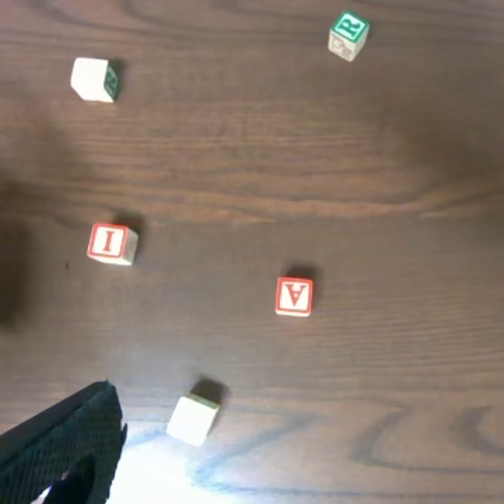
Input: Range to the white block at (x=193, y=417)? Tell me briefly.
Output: The white block at (x=193, y=417) sits 371 mm from the camera.
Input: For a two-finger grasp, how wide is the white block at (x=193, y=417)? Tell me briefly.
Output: Measured across, the white block at (x=193, y=417) comes to 32 mm.
